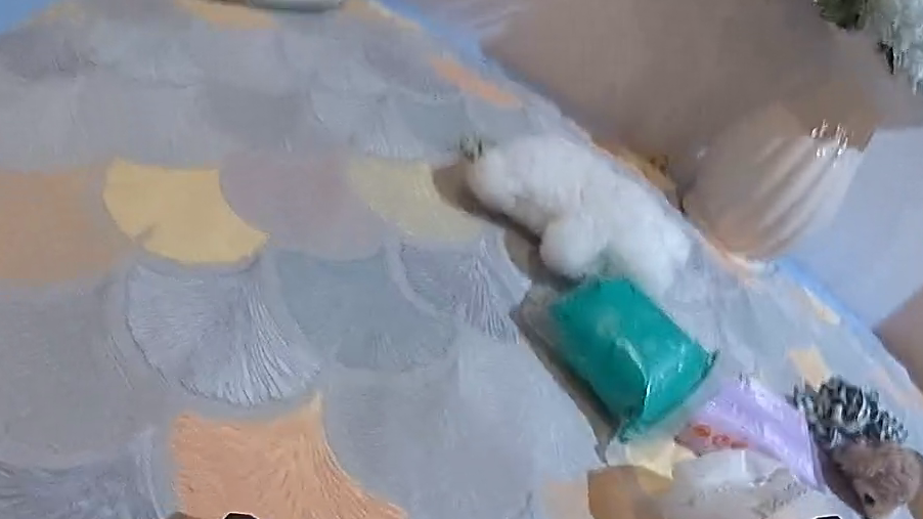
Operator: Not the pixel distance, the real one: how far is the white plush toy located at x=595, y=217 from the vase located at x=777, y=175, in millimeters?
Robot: Just about 175 millimeters.
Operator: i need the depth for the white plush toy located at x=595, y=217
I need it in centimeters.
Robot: 23.6 centimeters.
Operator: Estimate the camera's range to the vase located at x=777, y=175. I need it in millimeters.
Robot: 348 millimeters or so.
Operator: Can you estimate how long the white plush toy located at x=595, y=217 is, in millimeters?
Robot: Estimated 88 millimeters.
